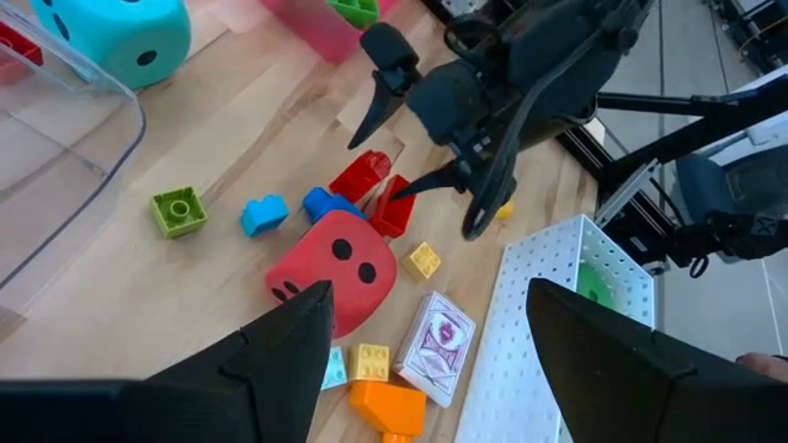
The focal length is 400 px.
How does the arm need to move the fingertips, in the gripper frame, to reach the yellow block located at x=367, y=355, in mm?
left 38 millimetres, down 178 millimetres, forward 203 millimetres

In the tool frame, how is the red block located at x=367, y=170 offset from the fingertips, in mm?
left 40 millimetres, down 27 millimetres, forward 285 millimetres

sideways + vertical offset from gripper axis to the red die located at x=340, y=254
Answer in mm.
left 55 millimetres, down 72 millimetres

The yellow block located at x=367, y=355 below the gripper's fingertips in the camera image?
yes

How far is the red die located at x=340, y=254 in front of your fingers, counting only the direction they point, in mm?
189 millimetres

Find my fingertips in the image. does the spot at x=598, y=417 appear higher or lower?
lower

